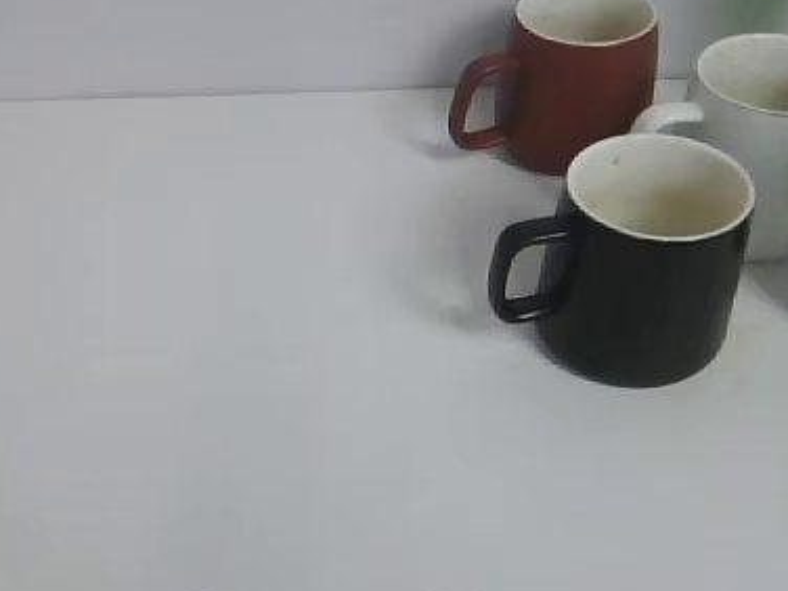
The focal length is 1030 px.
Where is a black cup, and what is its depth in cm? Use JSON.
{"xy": [648, 260], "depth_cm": 43.7}
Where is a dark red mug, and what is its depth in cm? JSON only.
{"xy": [564, 68], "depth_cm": 56.4}
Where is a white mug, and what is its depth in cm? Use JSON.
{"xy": [774, 114], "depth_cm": 49.7}
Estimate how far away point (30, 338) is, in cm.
52.8
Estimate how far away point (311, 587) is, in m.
0.410
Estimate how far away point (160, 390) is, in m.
0.495
